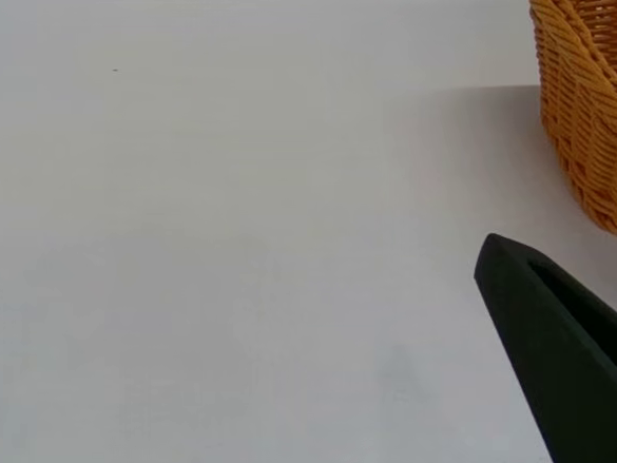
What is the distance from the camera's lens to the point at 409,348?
34.5 cm

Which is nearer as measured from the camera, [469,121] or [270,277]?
[270,277]

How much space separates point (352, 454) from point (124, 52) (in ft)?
1.203

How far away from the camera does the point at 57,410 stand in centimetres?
29.6

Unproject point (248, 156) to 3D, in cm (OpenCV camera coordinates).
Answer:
(-4.0, -4.8, 44.6)

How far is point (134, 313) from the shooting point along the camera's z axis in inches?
13.49

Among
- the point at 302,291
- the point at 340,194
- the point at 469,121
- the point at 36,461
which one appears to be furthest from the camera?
the point at 469,121

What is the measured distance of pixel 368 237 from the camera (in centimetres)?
40.0

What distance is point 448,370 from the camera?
0.338 m

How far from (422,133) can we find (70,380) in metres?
0.284

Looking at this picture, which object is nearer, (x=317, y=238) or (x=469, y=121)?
(x=317, y=238)

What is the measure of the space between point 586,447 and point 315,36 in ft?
1.639

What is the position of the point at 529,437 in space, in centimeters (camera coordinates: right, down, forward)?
(9.5, 9.1, 31.4)

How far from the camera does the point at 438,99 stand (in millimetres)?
507

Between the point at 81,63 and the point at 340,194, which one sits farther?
the point at 81,63

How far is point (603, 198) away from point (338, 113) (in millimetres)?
173

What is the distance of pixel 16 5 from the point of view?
1.866 ft

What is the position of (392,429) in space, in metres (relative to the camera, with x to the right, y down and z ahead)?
(0.037, 0.089, 0.310)

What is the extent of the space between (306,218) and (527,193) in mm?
136

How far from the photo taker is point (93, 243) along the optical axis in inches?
14.84

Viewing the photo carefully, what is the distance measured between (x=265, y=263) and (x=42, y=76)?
249 mm

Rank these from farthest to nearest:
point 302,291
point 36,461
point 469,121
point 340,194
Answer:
1. point 469,121
2. point 340,194
3. point 302,291
4. point 36,461

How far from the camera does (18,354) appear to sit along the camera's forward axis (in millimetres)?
315
